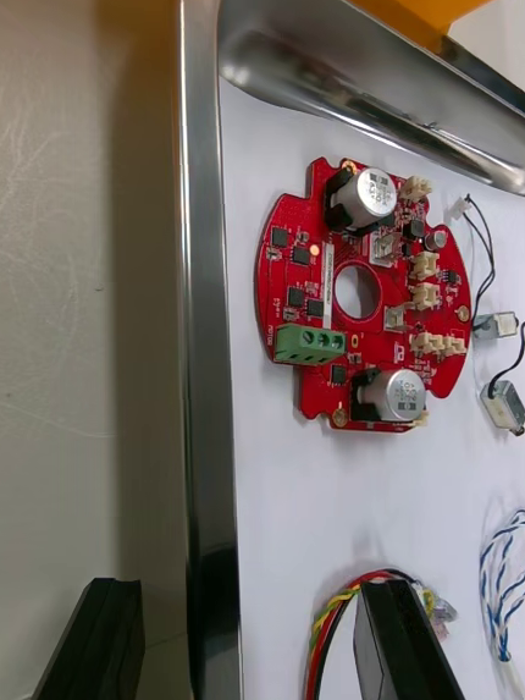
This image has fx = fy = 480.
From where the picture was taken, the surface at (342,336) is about 0.139 m away.
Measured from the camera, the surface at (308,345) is 0.138 m away.
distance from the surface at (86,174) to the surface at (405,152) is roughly 0.135 m
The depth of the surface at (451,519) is 0.199 m.
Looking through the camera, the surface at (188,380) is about 0.102 m away.
